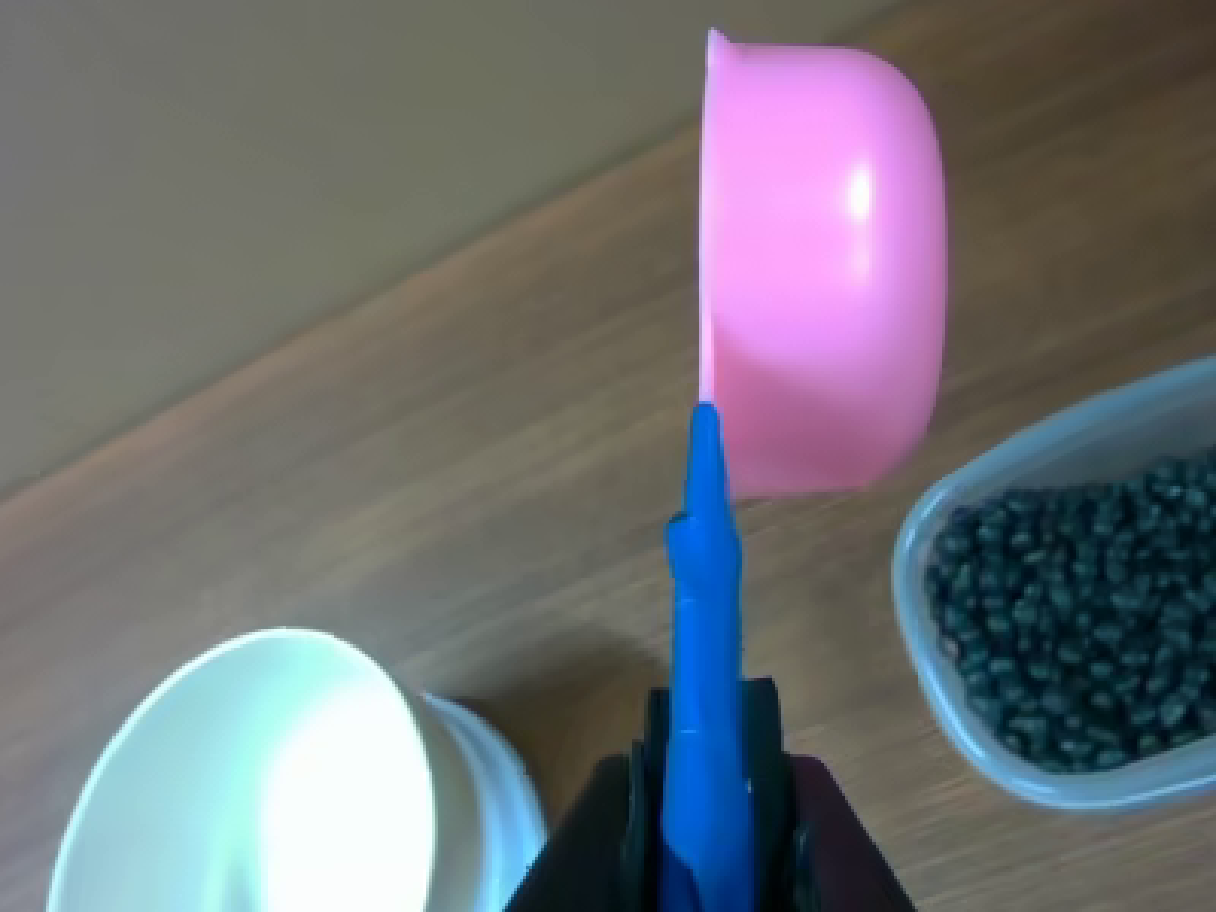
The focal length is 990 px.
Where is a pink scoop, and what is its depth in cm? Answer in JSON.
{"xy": [822, 226], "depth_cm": 12.8}
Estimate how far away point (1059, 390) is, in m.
0.413
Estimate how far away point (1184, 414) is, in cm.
33.2
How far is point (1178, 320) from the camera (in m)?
0.407
